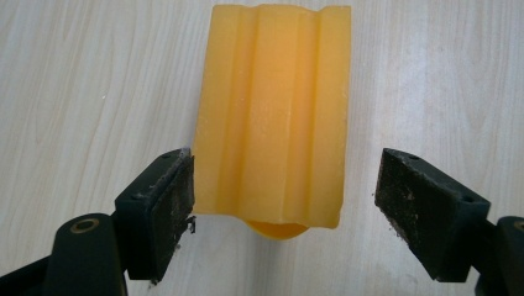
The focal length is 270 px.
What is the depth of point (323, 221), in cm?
11.8
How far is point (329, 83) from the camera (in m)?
0.12
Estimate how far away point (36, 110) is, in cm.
24.0
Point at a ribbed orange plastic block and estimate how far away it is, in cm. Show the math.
Position in the image: (274, 117)
Edges: (198, 117), (346, 124)
Size in pixels = sqrt((346 - 198)**2 + (124 - 117)**2) = 148 px
Actual size ~ 7.0 cm
Distance = focal length * actual size / size in pixels = 270 * 7.0 / 148 = 12.8 cm
